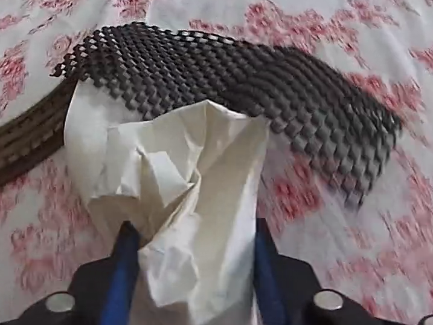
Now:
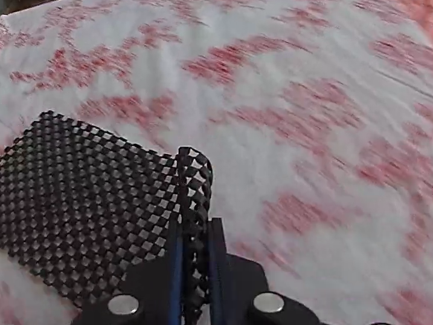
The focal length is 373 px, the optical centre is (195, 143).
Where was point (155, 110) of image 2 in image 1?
[402, 97]
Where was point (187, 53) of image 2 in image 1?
[412, 40]
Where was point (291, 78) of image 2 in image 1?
out of view
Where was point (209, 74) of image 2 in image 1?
out of view
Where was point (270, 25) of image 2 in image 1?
out of view
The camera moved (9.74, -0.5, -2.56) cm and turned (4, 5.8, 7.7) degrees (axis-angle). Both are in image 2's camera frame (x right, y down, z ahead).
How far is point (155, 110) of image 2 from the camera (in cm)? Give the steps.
In image 1: (402, 97)
Lens distortion: too large to triangulate
Depth by eye ≈ 18.9 cm
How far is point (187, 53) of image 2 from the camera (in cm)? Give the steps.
In image 1: (412, 40)
Lens distortion: too large to triangulate
Depth by eye ≈ 21.3 cm
